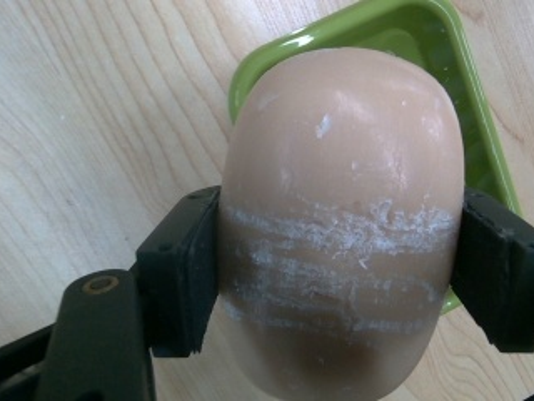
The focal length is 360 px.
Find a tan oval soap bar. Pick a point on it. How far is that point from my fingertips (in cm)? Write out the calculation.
Where the fingertips would meet: pixel (340, 221), depth ≈ 11.2 cm
Tan oval soap bar: pixel (342, 187), depth ≈ 7.2 cm
Ahead = object depth − fingertip depth = 7.2 − 11.2 = -4.0 cm
Right of the fingertips ≈ -0.3 cm
Down from the fingertips ≈ -0.9 cm
Straight-line distance = √(ahead² + right² + down²) = √((-4.0)² + (-0.3)² + (-0.9)²) = 4.1 cm
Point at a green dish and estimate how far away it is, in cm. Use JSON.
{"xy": [411, 29], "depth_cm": 14.5}
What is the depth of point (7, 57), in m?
0.144
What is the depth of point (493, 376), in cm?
21.5
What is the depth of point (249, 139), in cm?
7.8
